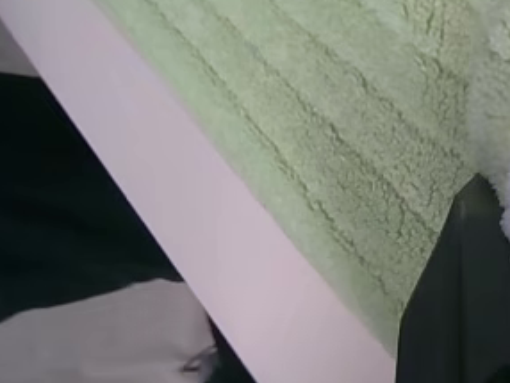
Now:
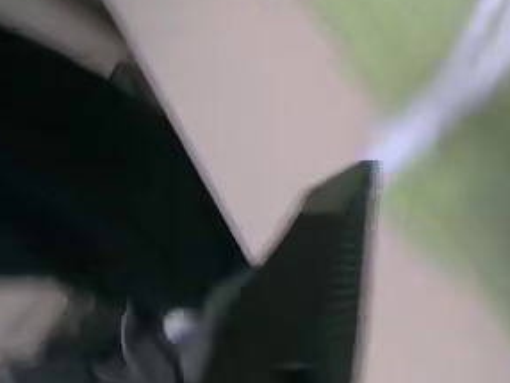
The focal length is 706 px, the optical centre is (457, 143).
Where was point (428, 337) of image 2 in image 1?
[187, 159]
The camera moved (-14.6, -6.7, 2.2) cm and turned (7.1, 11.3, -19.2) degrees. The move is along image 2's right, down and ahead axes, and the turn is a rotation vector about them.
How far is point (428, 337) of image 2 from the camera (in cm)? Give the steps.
Match in image 1: (187, 159)
Lens distortion: small
With the camera's turn undone = (187, 159) rotated by (-7.1, -11.3, 19.2) degrees = (9, 127)
Shift in x = 9 - 428 = -419 px
Pixels from centre = 9 - 457 = -448 px
Depth = (focal length * move right - pixels from centre * move ahead) / shift = (706 * (-14.6) - (-448) * 2.2) / (-419) = (-10307.6 - (-985.6)) / (-419) = -9322 / (-419) = 22.2 cm
